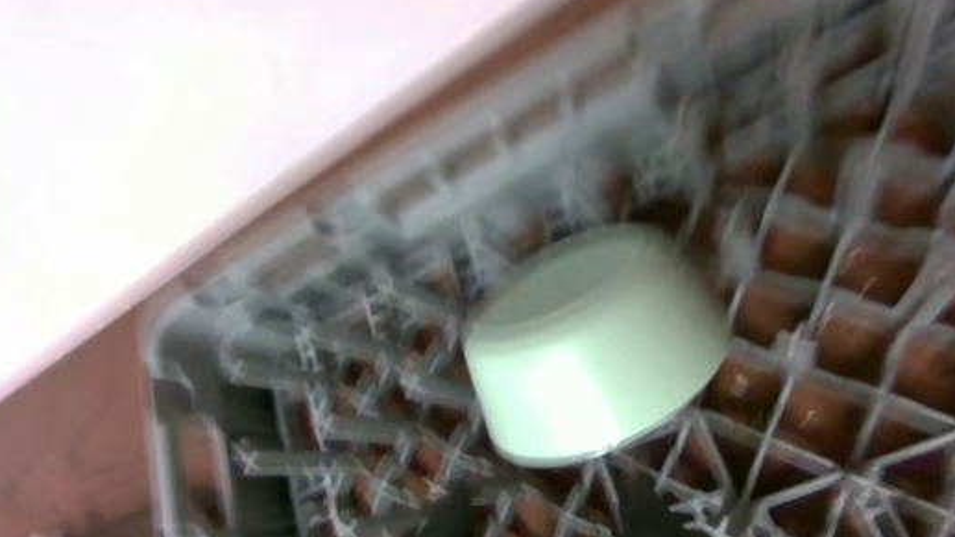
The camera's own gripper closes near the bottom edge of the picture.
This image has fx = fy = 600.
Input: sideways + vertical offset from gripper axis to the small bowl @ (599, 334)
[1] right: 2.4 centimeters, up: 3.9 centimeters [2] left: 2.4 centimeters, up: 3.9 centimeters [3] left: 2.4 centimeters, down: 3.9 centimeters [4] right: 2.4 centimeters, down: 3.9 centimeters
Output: 4
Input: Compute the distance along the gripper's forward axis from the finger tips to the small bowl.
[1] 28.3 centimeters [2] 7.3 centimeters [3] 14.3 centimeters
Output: 3
